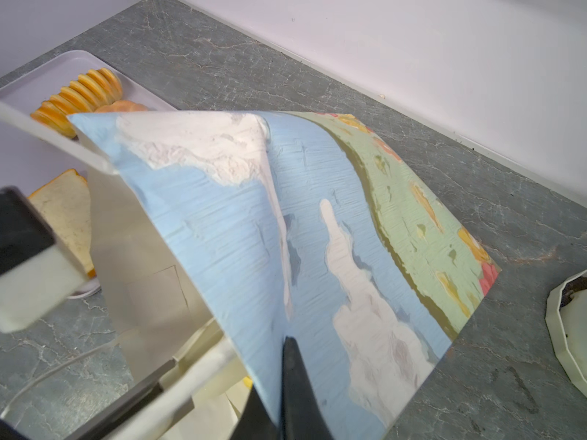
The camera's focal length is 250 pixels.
[INFO] the toast slice at column 69, row 217 camera depth: 289 millimetres
[INFO] camera-nearest of the point at column 59, row 358 and the point at column 211, row 75: The point at column 59, row 358
[INFO] range the point at column 59, row 358 to the toast slice at column 69, row 217: 148 millimetres
[INFO] the point at column 572, row 45 depth (from camera): 314 millimetres
[INFO] the point at column 206, row 293 z-depth: 74 millimetres
[INFO] which nearer the point at column 264, row 354 or the point at column 91, row 47: The point at column 264, row 354
[INFO] point-to-point distance the point at column 206, row 293–the point at column 264, row 354: 24 millimetres
